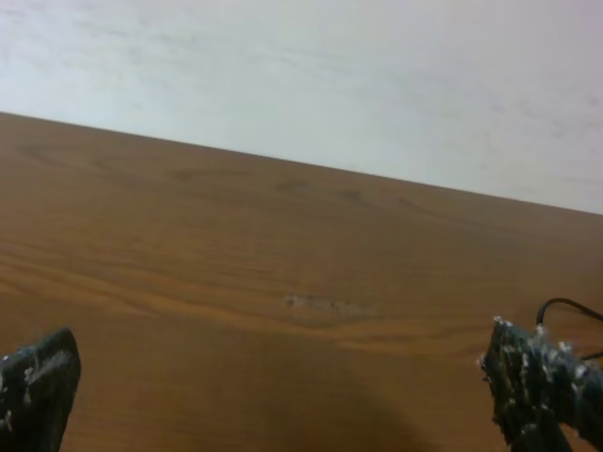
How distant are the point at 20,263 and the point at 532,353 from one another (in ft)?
1.23

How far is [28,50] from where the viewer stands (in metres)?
0.52

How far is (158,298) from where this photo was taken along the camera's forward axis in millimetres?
327

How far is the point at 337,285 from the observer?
386 mm

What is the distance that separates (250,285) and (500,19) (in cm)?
44.4

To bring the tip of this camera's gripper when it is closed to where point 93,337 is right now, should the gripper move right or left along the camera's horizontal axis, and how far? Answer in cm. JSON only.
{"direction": "left", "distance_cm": 14.3}

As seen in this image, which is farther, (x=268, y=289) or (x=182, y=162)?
(x=182, y=162)

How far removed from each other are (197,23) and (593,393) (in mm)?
548

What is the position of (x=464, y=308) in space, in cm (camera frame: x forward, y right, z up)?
(39.8, 15.4, -7.8)

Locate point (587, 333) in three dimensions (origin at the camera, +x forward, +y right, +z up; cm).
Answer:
(40.3, 27.0, -10.2)

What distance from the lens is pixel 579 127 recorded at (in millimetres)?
582

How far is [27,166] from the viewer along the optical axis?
1.492 ft

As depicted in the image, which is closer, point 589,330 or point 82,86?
point 589,330

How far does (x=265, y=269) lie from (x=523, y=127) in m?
0.43

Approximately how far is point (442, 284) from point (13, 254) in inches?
15.85

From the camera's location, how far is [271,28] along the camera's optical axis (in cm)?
50.8

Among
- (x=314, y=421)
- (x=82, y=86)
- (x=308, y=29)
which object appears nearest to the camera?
(x=314, y=421)

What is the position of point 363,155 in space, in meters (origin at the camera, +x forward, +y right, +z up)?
(0.597, 0.089, 0.103)

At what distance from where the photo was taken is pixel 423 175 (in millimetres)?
615

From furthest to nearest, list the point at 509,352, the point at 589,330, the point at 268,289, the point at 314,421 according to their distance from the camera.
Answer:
the point at 589,330 > the point at 268,289 > the point at 314,421 > the point at 509,352

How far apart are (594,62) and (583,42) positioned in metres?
0.03

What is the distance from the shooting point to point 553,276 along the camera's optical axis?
47.7 cm

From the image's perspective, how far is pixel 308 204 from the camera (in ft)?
1.67

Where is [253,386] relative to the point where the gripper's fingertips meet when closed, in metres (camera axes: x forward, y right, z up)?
(0.183, -0.027, -0.075)

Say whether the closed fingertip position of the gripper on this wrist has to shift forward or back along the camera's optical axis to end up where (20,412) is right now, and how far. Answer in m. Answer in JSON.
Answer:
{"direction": "back", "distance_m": 0.024}

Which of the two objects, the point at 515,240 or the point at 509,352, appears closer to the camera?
the point at 509,352

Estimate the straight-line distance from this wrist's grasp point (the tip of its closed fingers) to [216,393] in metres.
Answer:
0.20
